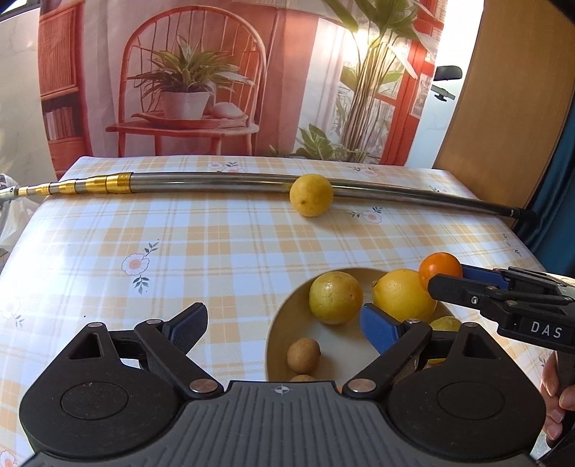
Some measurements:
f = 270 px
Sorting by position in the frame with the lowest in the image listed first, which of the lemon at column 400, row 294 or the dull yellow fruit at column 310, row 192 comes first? The lemon
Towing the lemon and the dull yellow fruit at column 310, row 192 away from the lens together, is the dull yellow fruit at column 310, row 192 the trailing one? No
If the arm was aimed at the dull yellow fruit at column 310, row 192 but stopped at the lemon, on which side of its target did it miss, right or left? Right
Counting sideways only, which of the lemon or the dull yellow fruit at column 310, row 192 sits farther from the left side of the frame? The lemon
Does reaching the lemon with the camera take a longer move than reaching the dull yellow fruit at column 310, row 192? No
